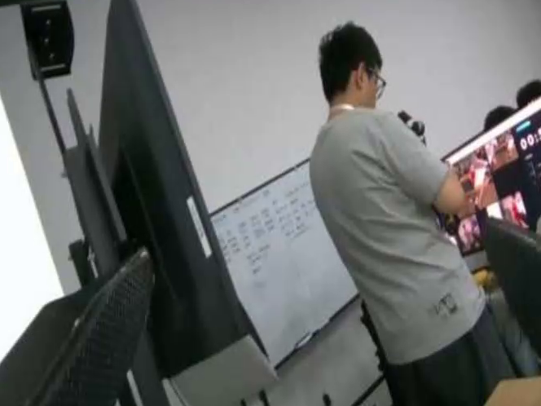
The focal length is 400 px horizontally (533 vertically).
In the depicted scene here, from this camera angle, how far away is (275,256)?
275.8 cm

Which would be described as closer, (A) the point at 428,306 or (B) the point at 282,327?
(A) the point at 428,306

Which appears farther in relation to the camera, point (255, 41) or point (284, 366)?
point (255, 41)

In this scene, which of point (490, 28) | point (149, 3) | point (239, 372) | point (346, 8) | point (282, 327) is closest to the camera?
point (239, 372)

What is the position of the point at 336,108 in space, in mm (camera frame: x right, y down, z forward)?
(232, -243, 1363)

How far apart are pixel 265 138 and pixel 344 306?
1173 millimetres

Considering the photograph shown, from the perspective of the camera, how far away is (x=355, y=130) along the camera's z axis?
1.204 meters

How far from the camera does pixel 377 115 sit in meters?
1.195

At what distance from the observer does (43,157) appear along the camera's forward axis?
246.5 centimetres

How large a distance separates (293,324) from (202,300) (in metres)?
2.138

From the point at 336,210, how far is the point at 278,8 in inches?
105.02

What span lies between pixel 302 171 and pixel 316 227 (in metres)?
0.336

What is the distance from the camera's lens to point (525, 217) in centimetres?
146.5

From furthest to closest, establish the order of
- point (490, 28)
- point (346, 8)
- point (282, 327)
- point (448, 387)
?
point (490, 28)
point (346, 8)
point (282, 327)
point (448, 387)

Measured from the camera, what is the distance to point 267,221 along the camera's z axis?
279.6 centimetres

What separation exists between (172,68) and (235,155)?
698mm

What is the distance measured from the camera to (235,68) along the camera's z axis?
3.271 meters

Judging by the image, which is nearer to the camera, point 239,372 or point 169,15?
point 239,372

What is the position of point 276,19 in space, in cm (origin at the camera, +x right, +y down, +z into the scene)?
(5.9, -122.5, 354.2)

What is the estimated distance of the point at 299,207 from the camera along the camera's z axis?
2.913m

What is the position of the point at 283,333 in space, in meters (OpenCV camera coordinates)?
(0.095, 0.666, 2.672)

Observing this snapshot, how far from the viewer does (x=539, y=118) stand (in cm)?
139.4

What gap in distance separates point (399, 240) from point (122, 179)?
2.588ft
